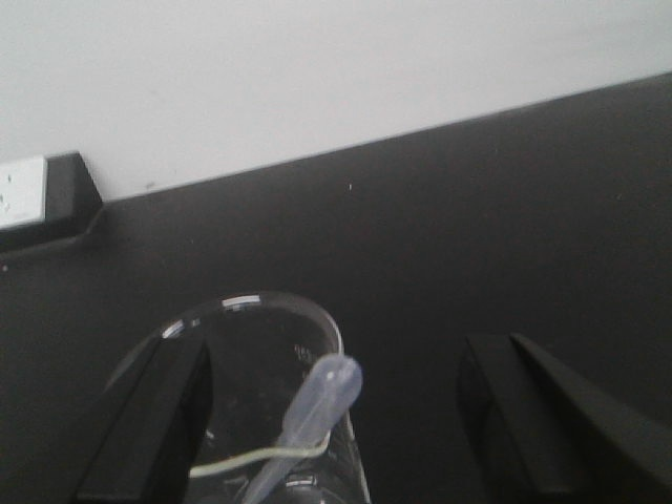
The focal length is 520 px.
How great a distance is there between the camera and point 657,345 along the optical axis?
10.17 inches

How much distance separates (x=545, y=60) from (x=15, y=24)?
567 mm

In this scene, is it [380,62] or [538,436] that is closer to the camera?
[538,436]

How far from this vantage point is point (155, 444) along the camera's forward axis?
7.9 centimetres

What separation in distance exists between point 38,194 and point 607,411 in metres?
0.578

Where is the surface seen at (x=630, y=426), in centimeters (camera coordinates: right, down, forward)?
(4.2, 2.7, 7.4)

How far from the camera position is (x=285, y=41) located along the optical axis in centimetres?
55.9

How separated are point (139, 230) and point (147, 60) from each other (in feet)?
0.599

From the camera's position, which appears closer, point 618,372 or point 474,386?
point 474,386

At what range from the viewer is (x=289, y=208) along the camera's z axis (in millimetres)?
496

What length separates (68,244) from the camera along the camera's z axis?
1.691ft

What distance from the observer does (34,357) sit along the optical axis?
1.162 ft

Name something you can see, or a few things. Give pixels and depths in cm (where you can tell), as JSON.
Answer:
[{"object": "transparent chemical", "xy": [264, 348]}, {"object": "plastic pipette", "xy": [320, 394], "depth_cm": 14.8}]

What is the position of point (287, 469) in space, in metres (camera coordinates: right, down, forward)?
(-0.016, 0.077, 0.170)

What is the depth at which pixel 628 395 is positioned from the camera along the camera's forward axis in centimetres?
23.5

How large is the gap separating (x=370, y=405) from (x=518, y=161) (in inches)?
12.26

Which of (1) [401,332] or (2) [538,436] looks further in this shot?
(1) [401,332]

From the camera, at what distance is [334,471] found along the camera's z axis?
0.187m
